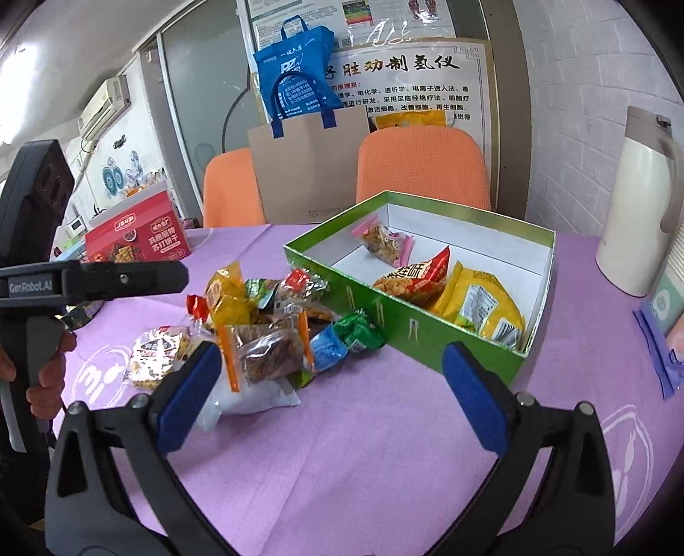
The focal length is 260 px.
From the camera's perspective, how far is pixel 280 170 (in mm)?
840

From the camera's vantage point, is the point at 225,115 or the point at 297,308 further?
the point at 225,115

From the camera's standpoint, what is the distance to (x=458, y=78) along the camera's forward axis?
66.2 centimetres

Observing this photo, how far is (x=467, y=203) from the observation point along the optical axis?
0.598 metres

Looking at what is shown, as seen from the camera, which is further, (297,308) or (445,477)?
(297,308)

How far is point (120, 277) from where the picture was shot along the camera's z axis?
0.327ft

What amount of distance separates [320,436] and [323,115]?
811 mm

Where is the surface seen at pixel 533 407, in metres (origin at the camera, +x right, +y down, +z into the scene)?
(0.063, 0.043, 0.055)

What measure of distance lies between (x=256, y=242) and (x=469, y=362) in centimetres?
46.4

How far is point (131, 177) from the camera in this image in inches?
63.33

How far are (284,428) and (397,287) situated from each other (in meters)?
0.160

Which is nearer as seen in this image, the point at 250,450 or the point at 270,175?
the point at 250,450

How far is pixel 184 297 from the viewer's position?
1.257 feet

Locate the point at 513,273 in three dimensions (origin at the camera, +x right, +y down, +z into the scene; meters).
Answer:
(0.245, 0.005, 0.288)

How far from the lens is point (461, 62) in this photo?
2.020ft

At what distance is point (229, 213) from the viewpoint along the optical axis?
41.35 inches

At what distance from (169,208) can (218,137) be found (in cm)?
93.8
